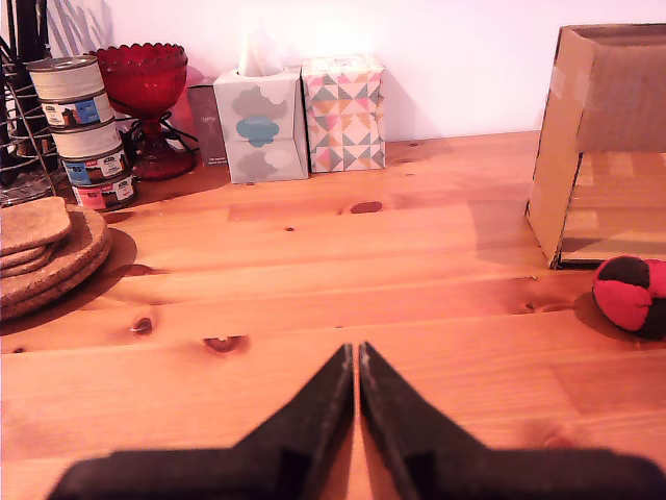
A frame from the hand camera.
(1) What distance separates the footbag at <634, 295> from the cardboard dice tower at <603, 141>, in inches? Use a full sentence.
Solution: The segment joining the footbag at <634, 295> and the cardboard dice tower at <603, 141> has a length of 4.3 inches.
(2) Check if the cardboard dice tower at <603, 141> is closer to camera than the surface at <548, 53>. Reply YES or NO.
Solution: YES
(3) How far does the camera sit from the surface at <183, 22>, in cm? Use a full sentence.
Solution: Looking through the camera, the surface at <183, 22> is about 64.5 centimeters away.
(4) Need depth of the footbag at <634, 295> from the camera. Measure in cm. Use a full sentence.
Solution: Looking through the camera, the footbag at <634, 295> is about 31.1 centimeters away.
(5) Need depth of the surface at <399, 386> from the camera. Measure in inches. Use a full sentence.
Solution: In camera coordinates, the surface at <399, 386> has a depth of 3.9 inches.
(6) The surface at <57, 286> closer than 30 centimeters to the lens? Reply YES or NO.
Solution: NO
